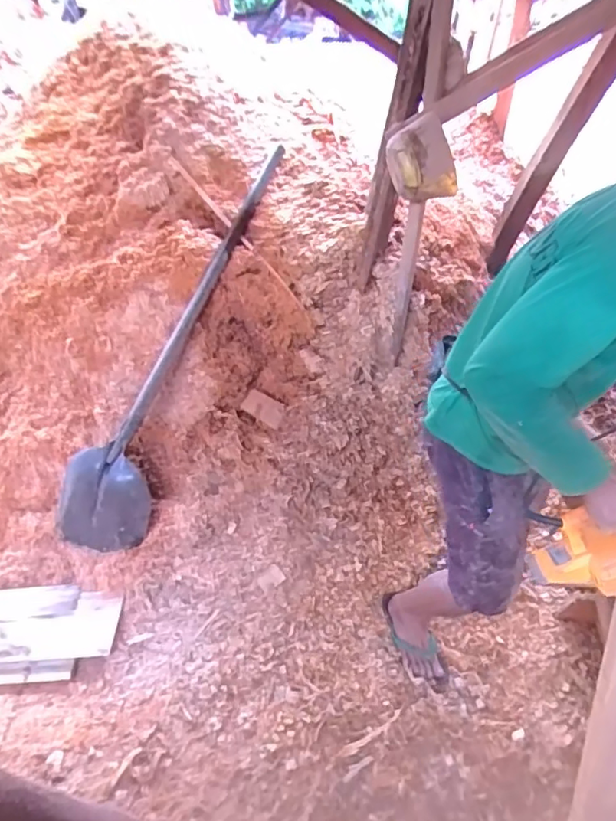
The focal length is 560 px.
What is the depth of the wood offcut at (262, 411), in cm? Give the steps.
Edges: (244, 398), (282, 420)
True size ~ 13.4 cm
Size in pixels = sqrt((282 - 244)**2 + (420 - 398)**2) = 44 px
Depth = focal length * true size / size in pixels = 560 * 13.4 / 44 = 170.5 cm
